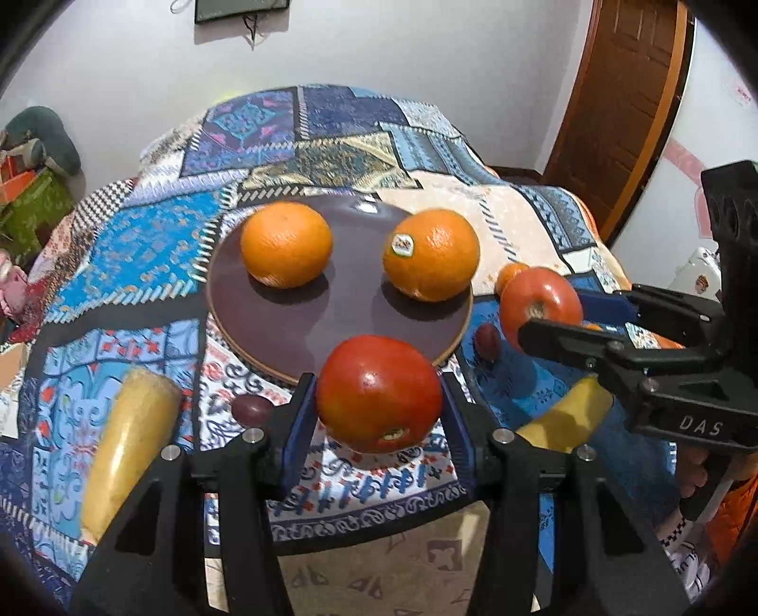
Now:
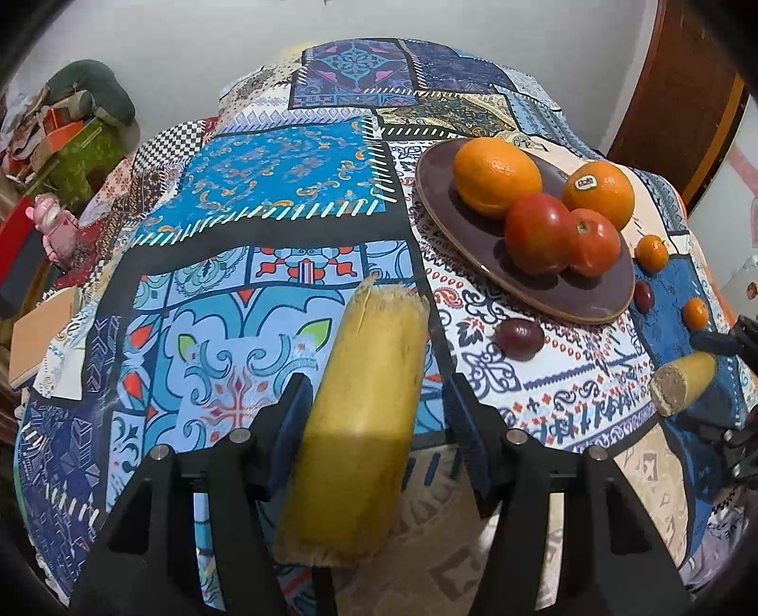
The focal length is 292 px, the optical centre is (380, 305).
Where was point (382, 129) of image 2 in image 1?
[239, 196]
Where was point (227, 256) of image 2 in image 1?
[89, 336]
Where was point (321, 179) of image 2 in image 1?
[158, 264]
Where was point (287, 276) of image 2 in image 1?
[117, 354]
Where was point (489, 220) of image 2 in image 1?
[281, 290]
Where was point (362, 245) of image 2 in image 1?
[168, 325]
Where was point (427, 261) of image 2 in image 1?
[210, 337]
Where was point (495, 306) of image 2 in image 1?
[254, 378]
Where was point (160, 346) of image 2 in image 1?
[57, 402]
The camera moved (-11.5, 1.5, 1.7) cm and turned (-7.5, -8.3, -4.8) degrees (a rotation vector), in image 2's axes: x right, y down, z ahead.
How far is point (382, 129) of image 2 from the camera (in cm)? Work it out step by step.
Same point in image 1: (239, 196)
Lens distortion: too large to triangulate
Depth by eye ≈ 28.8 cm
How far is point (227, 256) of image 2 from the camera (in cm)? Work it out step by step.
Same point in image 1: (89, 336)
Lens distortion: too large to triangulate
Depth by eye ≈ 15.9 cm
